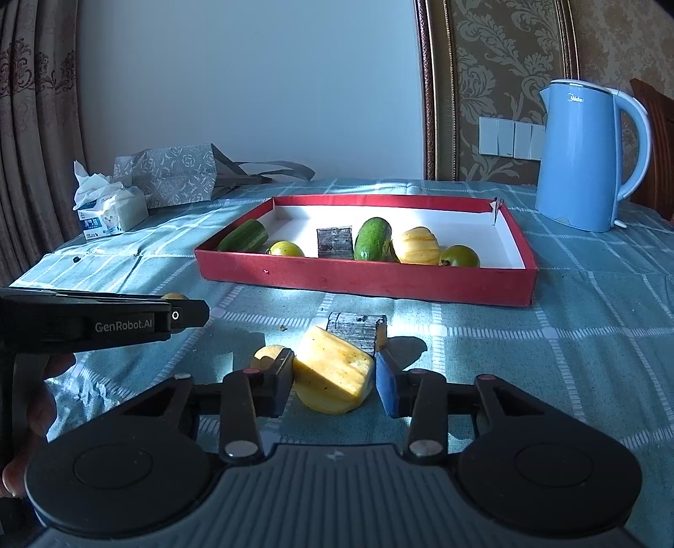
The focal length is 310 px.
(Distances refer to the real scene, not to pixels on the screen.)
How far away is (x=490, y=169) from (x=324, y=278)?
59.0cm

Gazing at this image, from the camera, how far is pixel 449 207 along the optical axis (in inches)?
14.94

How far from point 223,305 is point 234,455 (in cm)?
22.7

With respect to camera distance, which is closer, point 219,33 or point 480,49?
point 480,49

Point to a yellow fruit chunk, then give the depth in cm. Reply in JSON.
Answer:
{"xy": [333, 375], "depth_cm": 13.2}

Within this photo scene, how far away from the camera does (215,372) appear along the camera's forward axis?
195mm

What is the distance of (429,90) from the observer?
575mm

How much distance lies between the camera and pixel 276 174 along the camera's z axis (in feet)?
2.194

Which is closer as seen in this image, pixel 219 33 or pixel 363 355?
pixel 363 355

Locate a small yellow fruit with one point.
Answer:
[270,356]

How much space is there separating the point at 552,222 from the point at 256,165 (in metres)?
0.581

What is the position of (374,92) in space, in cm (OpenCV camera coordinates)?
(9.7, -44.6, 65.2)

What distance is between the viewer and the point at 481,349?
0.637 ft

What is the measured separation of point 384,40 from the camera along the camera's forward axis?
579 mm

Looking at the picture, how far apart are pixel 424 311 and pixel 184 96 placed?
3.076 ft

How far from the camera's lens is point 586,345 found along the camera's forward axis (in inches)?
6.95

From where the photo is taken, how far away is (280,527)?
1.46 inches

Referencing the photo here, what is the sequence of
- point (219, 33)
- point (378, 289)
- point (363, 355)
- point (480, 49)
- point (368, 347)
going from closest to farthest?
1. point (363, 355)
2. point (368, 347)
3. point (378, 289)
4. point (480, 49)
5. point (219, 33)

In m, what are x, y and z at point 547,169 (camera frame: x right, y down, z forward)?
(0.341, -0.177, 0.395)
